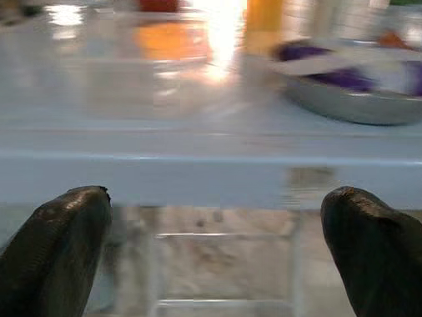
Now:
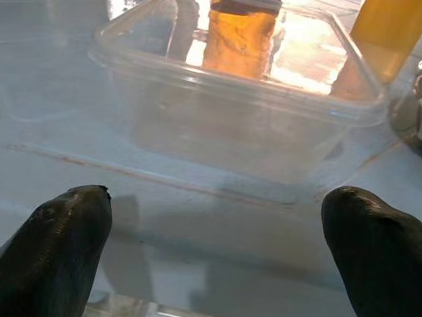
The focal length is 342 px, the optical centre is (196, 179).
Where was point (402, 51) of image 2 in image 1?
[275, 30]
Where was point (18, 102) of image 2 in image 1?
[8, 107]
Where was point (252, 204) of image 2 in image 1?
[158, 133]
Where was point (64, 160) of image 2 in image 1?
[43, 130]
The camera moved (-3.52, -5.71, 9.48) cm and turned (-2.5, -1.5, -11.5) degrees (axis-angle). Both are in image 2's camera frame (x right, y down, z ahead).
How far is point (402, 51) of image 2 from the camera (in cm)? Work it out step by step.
Match in image 1: (275, 30)
Lens distortion: small
Corrected for the turn = (275, 30) rotated by (2.5, 1.5, 11.5) degrees = (317, 31)
Shift in x = 317 − 402 = -85 px
Pixels from centre = 317 − 196 = 121 px
Depth = (focal length × move right − pixels from centre × move ahead) ÷ shift = (342 × (-3.52) − 121 × 9.48) ÷ (-85) = (-1203.84 − 1147.08) ÷ (-85) = -2350.92 ÷ (-85) = 27.7 cm
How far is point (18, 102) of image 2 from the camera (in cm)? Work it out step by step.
Match in image 1: (8, 107)
Lens distortion: small
Corrected for the turn = (8, 107) rotated by (2.5, 1.5, 11.5) degrees = (37, 57)
Shift in y = 57 − 102 = -45 px
Pixels from centre = 57 − 179 = -122 px
Depth = (focal length × move down − pixels from centre × move ahead) ÷ shift = (342 × (-5.71) − (-122) × 9.48) ÷ (-45) = (-1952.82 − (-1156.56)) ÷ (-45) = -796.26 ÷ (-45) = 17.7 cm
